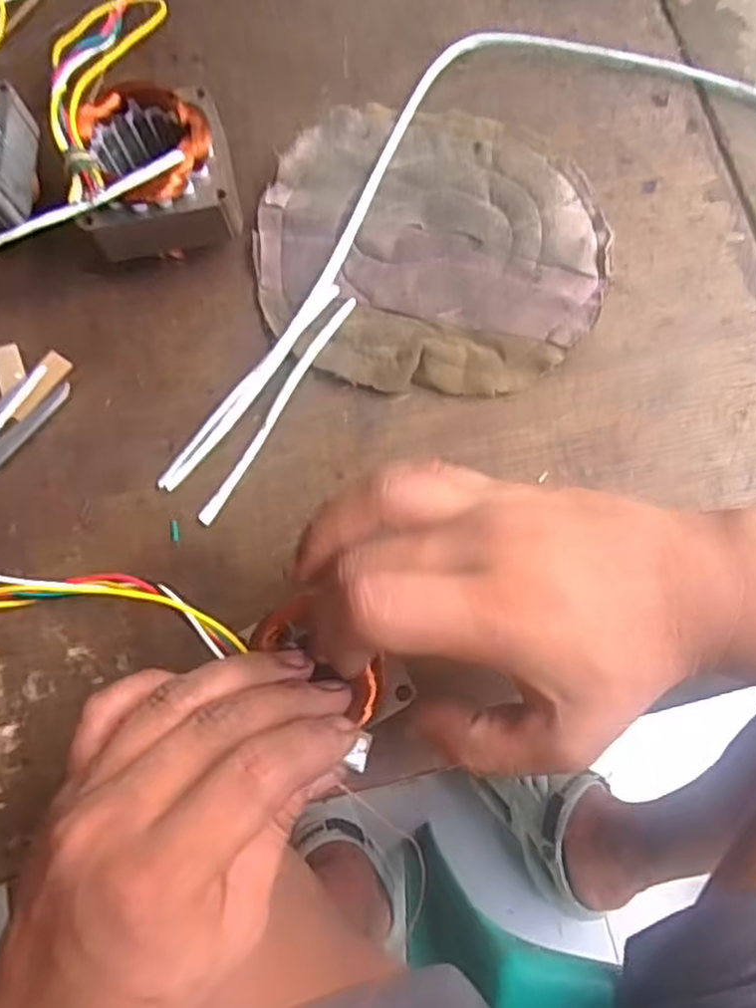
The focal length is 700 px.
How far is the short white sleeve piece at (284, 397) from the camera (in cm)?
34.4
